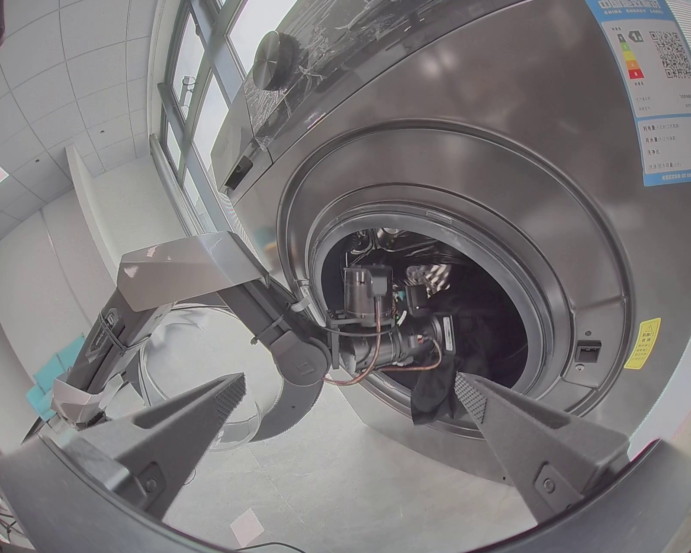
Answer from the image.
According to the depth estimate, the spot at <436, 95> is 10.8 cm from the camera.
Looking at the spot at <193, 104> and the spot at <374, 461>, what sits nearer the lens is the spot at <374, 461>.
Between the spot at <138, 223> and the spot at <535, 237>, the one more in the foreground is the spot at <535, 237>.
